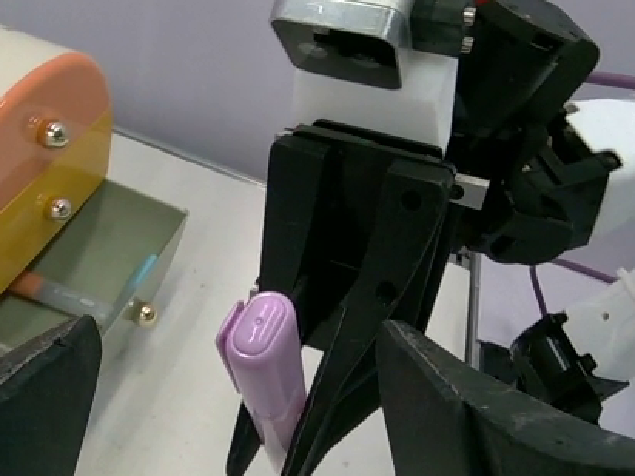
The picture puts the surface at (413, 421) at a depth of 11.5 cm.
The depth of the surface at (113, 248) is 58.0 cm.
A straight line from the surface at (215, 395) to the surface at (292, 239) would be 37.4 cm long.
The surface at (292, 239) is at a depth of 22.0 cm.
